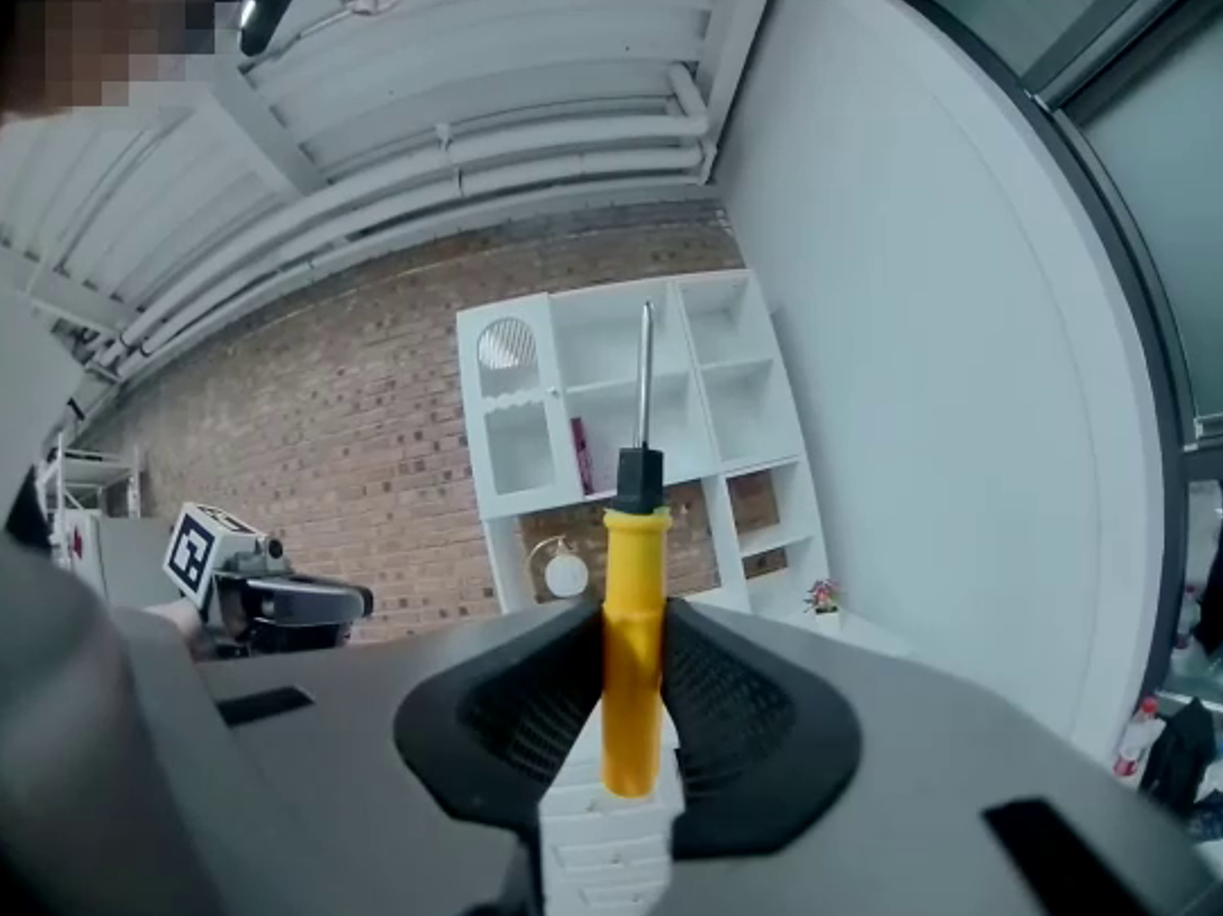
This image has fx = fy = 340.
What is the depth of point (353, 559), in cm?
115.8
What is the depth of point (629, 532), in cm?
10.4
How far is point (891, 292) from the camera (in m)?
0.751
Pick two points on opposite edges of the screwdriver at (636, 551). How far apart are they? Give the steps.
Actual size ≈ 1.8 cm
Edge pixels: (606, 551), (662, 552)
Size in pixels = √((662 - 606)² + (552 - 551)²) = 56 px
